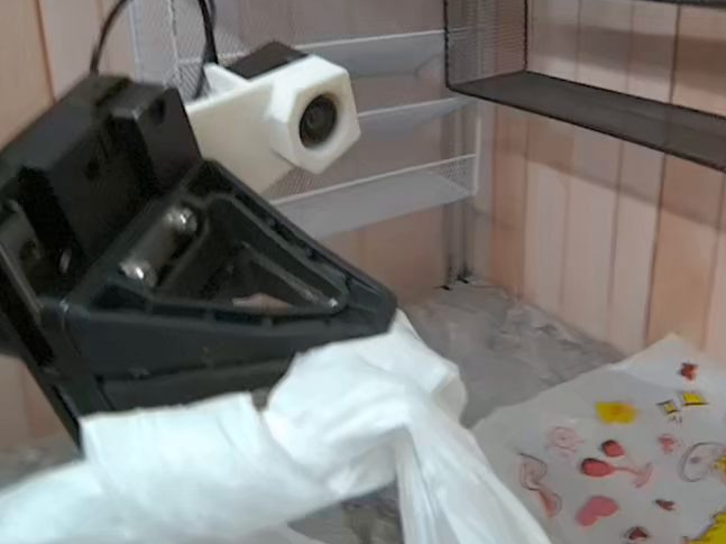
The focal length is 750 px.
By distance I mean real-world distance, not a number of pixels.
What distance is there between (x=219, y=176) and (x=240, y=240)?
0.067ft

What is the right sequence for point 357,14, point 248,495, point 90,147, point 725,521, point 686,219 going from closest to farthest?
point 248,495 < point 90,147 < point 725,521 < point 686,219 < point 357,14

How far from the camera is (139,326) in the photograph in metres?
0.204

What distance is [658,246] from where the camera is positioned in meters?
0.732

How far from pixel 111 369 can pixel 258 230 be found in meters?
0.053

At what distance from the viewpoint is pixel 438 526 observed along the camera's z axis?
6.62 inches

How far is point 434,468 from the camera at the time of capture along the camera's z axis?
16.8 centimetres

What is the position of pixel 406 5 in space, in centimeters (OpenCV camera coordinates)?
(4.8, -27.3, 79.1)

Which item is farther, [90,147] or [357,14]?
[357,14]

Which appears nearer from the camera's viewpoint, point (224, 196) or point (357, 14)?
point (224, 196)

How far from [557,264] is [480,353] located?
0.469 ft

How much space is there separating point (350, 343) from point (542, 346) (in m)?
0.638

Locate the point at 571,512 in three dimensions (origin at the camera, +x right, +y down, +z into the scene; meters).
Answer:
(0.154, 0.160, 0.558)

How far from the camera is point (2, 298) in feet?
0.705

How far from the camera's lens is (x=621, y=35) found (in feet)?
2.261

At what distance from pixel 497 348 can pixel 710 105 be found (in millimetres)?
321

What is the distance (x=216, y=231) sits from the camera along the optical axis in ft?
0.759

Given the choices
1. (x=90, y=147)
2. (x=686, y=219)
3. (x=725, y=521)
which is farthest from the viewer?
(x=686, y=219)

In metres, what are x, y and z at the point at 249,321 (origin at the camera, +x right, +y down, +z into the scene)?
(-0.029, 0.011, 0.208)

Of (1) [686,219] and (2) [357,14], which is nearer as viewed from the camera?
(1) [686,219]

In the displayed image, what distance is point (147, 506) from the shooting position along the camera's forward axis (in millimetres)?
177

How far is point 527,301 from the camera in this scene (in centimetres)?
91.0

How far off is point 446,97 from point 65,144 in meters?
0.634
